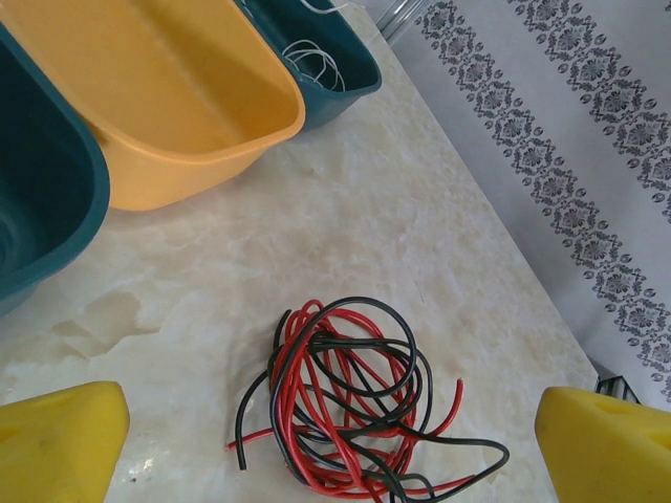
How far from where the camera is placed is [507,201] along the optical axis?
71.0 centimetres

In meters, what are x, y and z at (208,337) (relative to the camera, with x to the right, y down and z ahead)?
(-0.066, 0.045, 0.225)

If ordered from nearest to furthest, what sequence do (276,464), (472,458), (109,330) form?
(109,330)
(276,464)
(472,458)

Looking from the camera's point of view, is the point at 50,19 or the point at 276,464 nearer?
the point at 276,464

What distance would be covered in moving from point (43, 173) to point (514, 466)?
392 mm

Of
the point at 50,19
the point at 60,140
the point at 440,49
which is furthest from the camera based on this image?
the point at 440,49

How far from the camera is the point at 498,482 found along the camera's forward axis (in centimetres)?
32.4

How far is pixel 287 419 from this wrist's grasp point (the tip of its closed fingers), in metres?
0.115

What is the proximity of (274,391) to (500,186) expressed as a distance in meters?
0.636

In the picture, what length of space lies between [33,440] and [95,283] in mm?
149

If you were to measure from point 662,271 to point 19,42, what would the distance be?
75.1 cm

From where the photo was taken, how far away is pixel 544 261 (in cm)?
68.8

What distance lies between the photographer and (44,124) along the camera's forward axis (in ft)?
0.532

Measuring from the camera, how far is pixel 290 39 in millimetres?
439

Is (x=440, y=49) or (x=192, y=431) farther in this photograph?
(x=440, y=49)

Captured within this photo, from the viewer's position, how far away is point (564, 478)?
0.085 meters

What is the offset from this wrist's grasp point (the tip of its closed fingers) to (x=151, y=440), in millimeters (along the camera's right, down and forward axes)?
(-80, 49, 89)

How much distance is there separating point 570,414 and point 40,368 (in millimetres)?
190

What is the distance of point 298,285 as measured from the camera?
0.288 m

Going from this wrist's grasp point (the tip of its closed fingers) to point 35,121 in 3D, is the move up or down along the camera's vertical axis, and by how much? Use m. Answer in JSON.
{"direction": "up", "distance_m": 0.088}

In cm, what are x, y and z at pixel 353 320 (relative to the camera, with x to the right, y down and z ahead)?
(1.8, 4.7, 29.9)

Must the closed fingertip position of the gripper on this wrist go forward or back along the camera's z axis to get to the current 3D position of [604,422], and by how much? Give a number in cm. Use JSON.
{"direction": "back", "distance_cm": 2.0}

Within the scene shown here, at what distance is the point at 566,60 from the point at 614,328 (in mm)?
422

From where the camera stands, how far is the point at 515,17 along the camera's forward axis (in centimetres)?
65.8

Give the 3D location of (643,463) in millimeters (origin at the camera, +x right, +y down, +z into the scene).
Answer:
(50, 33, 65)

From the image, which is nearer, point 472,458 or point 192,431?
point 192,431

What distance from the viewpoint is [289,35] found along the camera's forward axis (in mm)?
438
